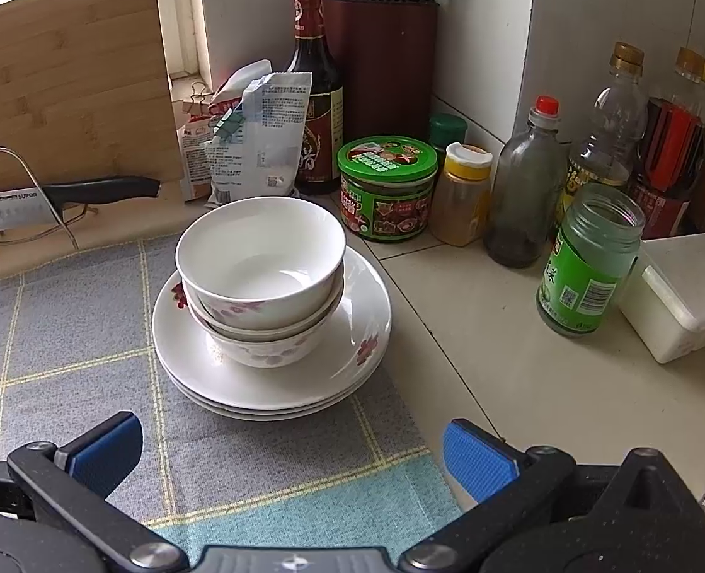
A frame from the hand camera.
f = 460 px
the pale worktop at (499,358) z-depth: 38.1 centimeters.
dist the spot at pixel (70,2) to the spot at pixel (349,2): 29.5 centimeters.
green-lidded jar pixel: (385,188)
